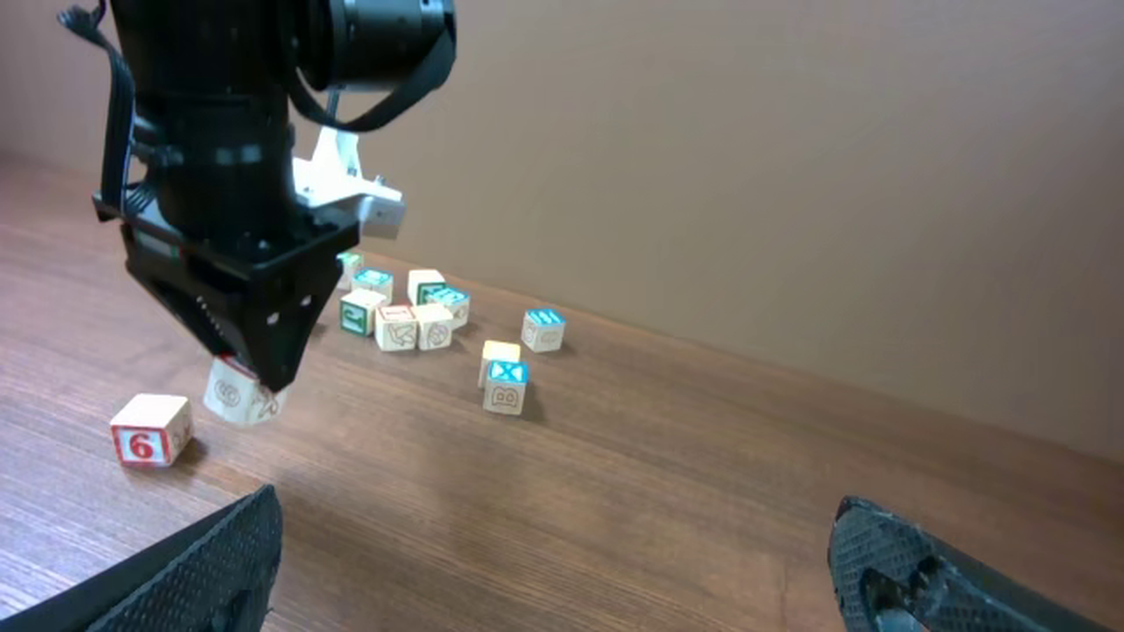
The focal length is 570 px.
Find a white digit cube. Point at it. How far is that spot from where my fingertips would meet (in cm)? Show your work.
Where the fingertips would meet: at (555, 523), depth ≈ 9.5 cm
White digit cube: at (545, 323), depth ≈ 54.2 cm
Forward = object depth - fingertip depth = 54.2 - 9.5 = 44.7 cm
Right of the fingertips ≈ -1.1 cm
Down from the fingertips ≈ -2.6 cm
Distance = √(forward² + right² + down²) = √(44.7² + (-1.1)² + (-2.6)²) = 44.8 cm
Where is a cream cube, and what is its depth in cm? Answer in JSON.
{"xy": [497, 350], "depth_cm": 47.3}
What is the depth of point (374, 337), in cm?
51.5
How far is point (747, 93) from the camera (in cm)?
53.5
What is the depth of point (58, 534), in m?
0.283
